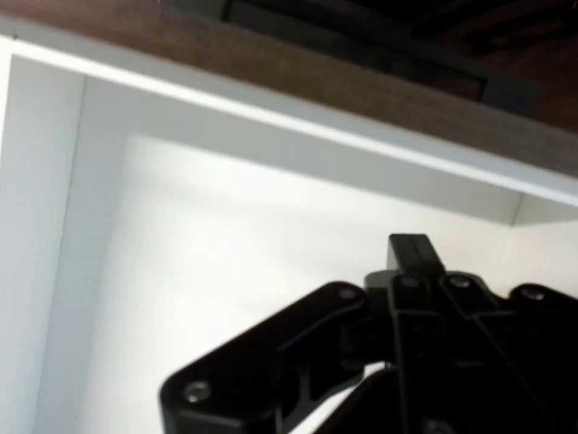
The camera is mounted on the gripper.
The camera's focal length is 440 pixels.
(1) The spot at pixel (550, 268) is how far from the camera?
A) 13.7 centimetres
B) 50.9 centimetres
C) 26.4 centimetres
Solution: C
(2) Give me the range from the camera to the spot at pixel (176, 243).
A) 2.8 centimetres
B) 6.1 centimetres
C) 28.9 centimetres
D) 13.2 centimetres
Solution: C
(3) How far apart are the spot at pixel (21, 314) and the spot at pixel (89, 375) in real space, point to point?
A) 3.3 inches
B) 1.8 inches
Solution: A
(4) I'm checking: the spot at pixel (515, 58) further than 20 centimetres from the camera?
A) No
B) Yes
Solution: B
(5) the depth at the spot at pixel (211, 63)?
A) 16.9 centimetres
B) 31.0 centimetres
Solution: A
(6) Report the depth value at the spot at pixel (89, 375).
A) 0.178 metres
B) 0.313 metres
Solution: B
